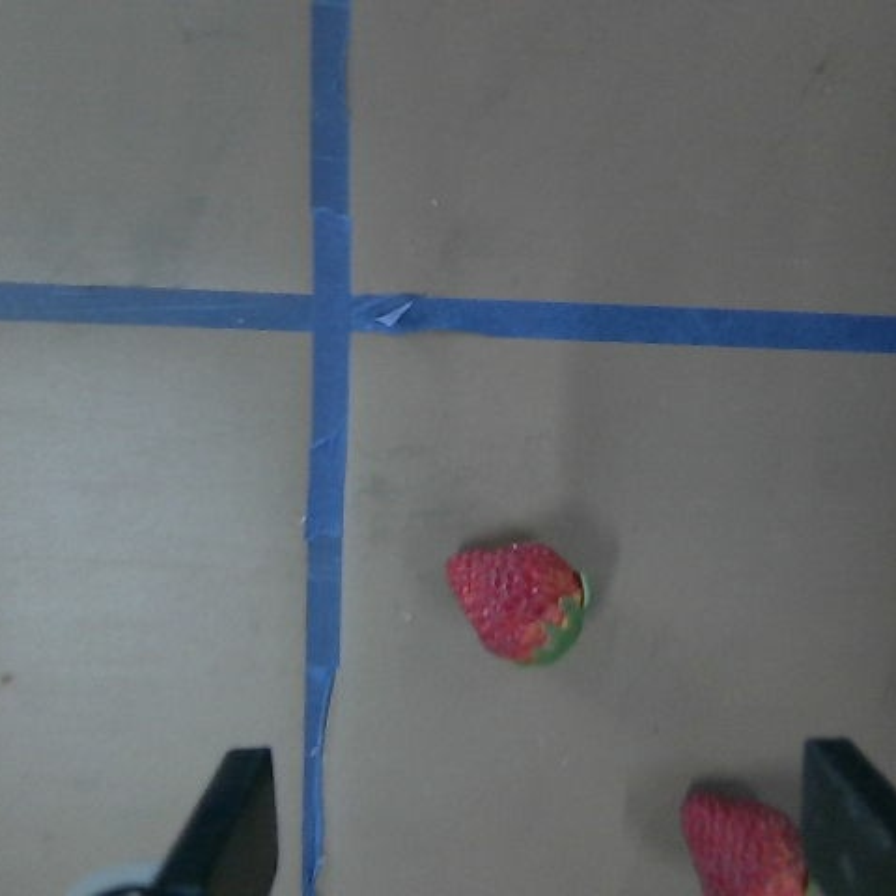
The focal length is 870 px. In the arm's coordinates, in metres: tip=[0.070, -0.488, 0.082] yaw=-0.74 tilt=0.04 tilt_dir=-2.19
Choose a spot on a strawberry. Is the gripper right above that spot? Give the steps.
Strawberry: at (525, 602)
Spot straight below the gripper: (516, 645)
Gap right in the image ≈ 0.003 m
Gap up in the image ≈ 0.012 m
Image right, in the arm's axes = (cos(yaw), sin(yaw)) = (cos(-0.74), sin(-0.74)) = (0.738, -0.674)
Image up, in the arm's axes = (-sin(yaw), cos(yaw)) = (0.674, 0.738)
Move = gap right * image right + gap up * image up = 0.003 * (0.738, -0.674) + 0.012 * (0.674, 0.738) = (0.010, 0.007) m
New position = tip + move = (0.070, -0.488) + (0.010, 0.007) = (0.080, -0.481) m
Length of the move = sqrt(0.010^2 + 0.007^2) = 0.012 m
Lined up (within 0.02 m)? 0.012 < 0.02, so yes
